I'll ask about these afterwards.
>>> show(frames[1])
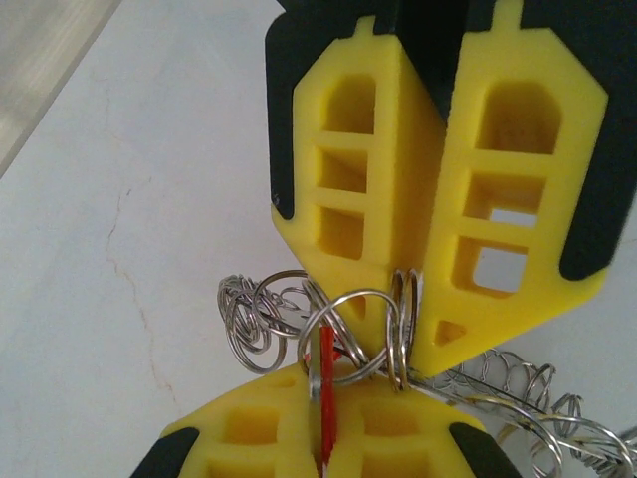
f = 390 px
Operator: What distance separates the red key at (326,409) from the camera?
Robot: 6.4 centimetres
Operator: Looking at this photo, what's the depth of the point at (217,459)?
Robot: 5.7 centimetres
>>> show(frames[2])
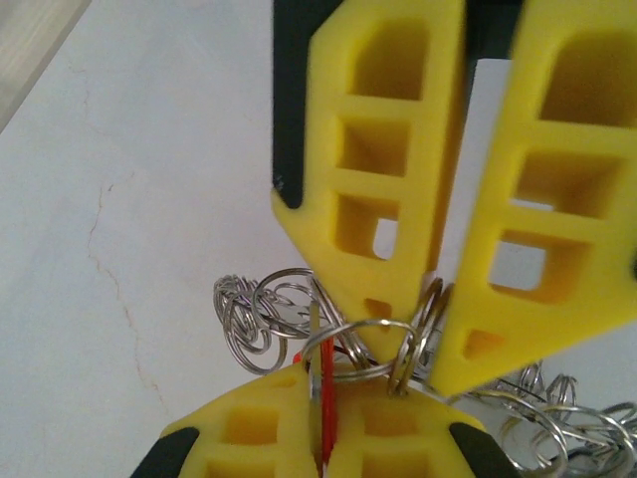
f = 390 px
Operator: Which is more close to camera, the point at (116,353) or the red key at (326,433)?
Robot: the red key at (326,433)
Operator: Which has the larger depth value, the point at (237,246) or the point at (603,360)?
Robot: the point at (237,246)
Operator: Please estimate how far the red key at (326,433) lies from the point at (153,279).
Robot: 25.5 centimetres
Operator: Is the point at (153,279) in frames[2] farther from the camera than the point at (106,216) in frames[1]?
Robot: no
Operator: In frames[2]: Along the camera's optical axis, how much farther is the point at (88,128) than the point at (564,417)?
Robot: 23.7 centimetres
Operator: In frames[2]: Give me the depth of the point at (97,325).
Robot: 28.3 centimetres
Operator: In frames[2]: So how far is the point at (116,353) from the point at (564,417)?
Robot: 26.5 centimetres
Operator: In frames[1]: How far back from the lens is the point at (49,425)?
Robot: 26.8 centimetres
